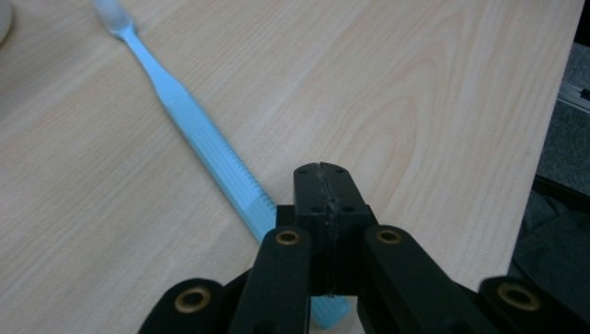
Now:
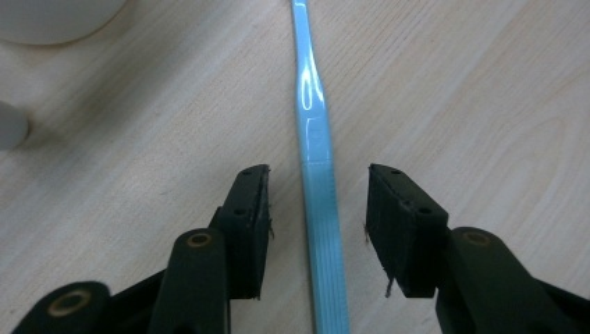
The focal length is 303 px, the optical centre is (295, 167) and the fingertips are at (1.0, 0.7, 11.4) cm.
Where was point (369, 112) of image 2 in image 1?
[222, 101]
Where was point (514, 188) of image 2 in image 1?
[375, 160]
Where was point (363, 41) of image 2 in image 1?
[208, 59]
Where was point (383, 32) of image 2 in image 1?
[226, 52]
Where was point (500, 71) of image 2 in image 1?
[340, 67]
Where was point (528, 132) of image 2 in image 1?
[378, 110]
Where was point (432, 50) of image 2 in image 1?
[272, 59]
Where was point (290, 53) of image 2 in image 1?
[143, 73]
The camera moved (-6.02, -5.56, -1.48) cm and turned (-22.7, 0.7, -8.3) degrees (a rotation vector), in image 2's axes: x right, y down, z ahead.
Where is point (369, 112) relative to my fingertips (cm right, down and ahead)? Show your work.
Same point in image 1: (222, 101)
Lens distortion: small
Corrected for the turn = (222, 101) rotated by (22.7, -0.7, 8.3) degrees = (225, -59)
Disparity in y = -59 − 112 = -171 px
Pixels from centre = -59 − 167 = -226 px
Depth = (focal length × move down − pixels from centre × move ahead) ÷ disparity = (303 × (-5.56) − (-226) × (-1.48)) ÷ (-171) = (-1684.68 − 334.48) ÷ (-171) = -2019.16 ÷ (-171) = 11.8 cm
Right of the camera = (x − centre x) × depth ÷ focal length = (369 − 295) × 11.8 ÷ 303 = 2.9 cm
Down from the camera = (y − centre y) × depth ÷ focal length = (112 − 167) × 11.8 ÷ 303 = -2.1 cm
Offset = (right, down, depth) − fingertips = (2.9, -2.1, 11.8) − (1.0, 0.7, 11.4) = (1.9, -2.8, 0.4) cm
Between the fingers? no
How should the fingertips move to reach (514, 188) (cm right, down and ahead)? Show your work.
Same point in image 1: (375, 160)
Lens distortion: small
Corrected for the turn = (375, 160) rotated by (22.7, -0.7, 8.3) degrees = (387, 46)
Disparity in y = 46 − 188 = -142 px
Pixels from centre = 46 − 167 = -121 px
Depth = (focal length × move down − pixels from centre × move ahead) ÷ disparity = (303 × (-5.56) − (-121) × (-1.48)) ÷ (-142) = (-1684.68 − 179.08) ÷ (-142) = -1863.76 ÷ (-142) = 13.1 cm
Right of the camera = (x − centre x) × depth ÷ focal length = (514 − 295) × 13.1 ÷ 303 = 9.5 cm
Down from the camera = (y − centre y) × depth ÷ focal length = (188 − 167) × 13.1 ÷ 303 = 0.9 cm
Offset = (right, down, depth) − fingertips = (9.5, 0.9, 13.1) − (1.0, 0.7, 11.4) = (8.5, 0.2, 1.7) cm
Between the fingers? no
